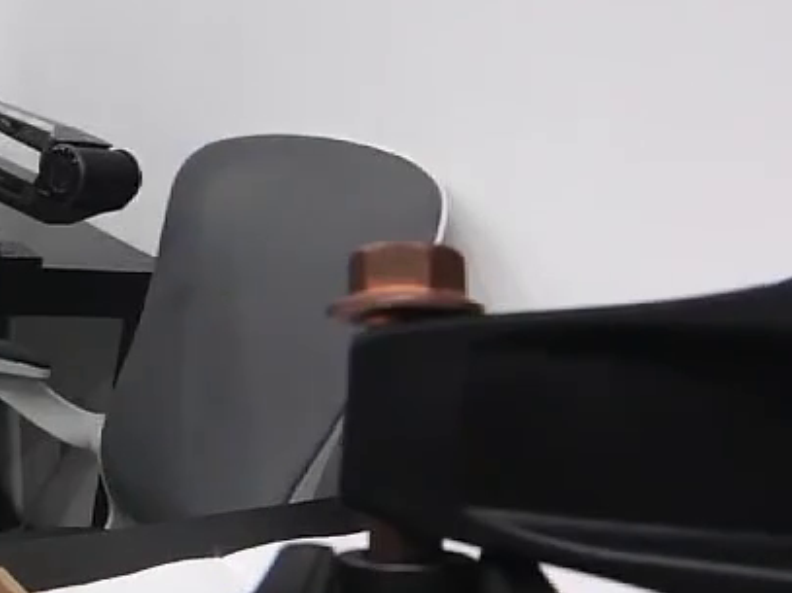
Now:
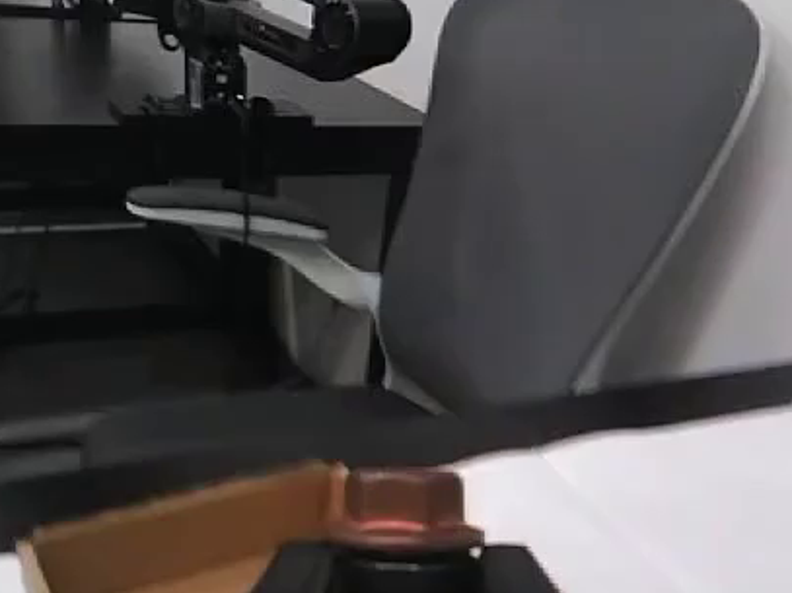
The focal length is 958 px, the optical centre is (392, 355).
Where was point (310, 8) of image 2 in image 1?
[37, 155]
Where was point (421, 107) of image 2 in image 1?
[153, 255]
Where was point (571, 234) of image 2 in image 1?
[283, 372]
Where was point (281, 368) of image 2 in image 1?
[3, 519]
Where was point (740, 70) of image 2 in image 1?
[422, 232]
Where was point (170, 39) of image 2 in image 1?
out of view
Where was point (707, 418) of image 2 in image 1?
hidden
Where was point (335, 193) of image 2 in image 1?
[63, 335]
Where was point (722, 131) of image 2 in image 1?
hidden
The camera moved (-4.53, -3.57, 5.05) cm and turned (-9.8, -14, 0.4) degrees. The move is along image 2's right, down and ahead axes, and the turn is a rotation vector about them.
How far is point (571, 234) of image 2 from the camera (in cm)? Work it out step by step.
Match in image 1: (283, 372)
Lens distortion: small
Without the rotation = (283, 372) rotated by (9.8, 14, -0.4) degrees = (518, 206)
Disparity in x = 518 - 571 = -53 px
Pixels from centre = 518 - 392 = 126 px
Depth = (focal length × move right - pixels from centre × move ahead) / disparity = (958 × (-4.53) - 126 × 5.05) / (-53) = (-4339.74 - 636.3) / (-53) = -4976.04 / (-53) = 93.9 cm
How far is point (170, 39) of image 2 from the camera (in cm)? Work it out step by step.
Match in image 1: out of view, so can't triangulate
Depth by eye ≈ 131.0 cm
